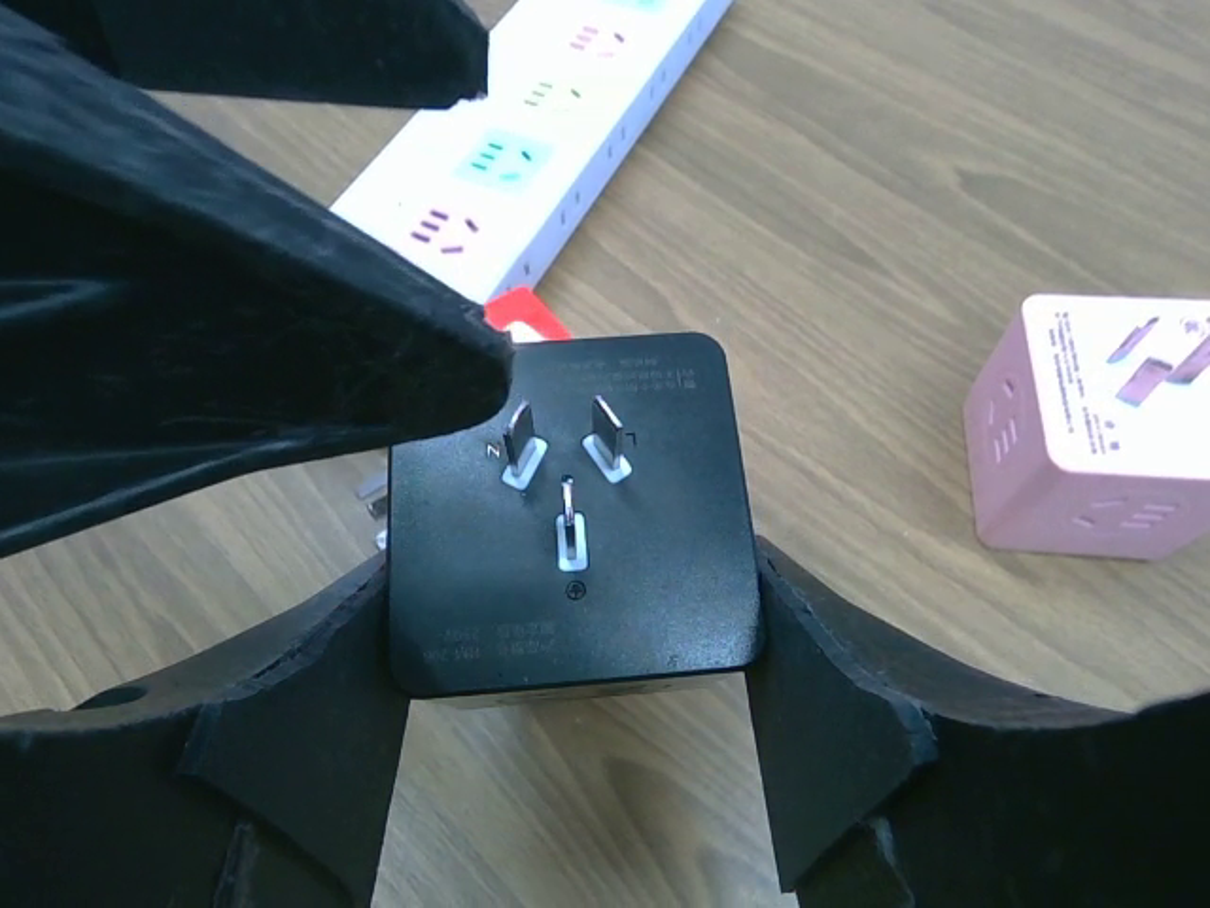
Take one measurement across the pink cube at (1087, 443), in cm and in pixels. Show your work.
Physical size ≈ 8.0 cm
Opposite edges: (1087, 297), (1087, 555)
Size in the image = 555 - 297 = 258 px
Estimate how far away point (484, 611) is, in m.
0.12
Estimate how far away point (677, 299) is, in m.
0.30
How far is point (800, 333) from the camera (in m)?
0.29
